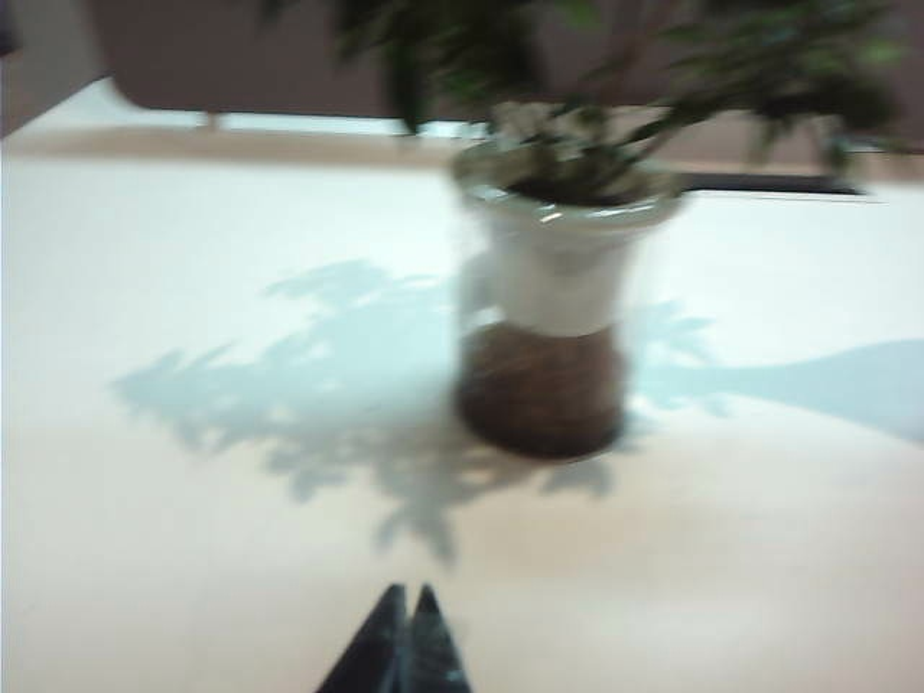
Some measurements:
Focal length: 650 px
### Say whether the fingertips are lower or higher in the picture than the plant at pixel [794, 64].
lower

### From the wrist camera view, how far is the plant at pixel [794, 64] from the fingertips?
around 25.0 cm

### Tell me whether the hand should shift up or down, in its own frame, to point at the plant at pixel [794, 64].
up

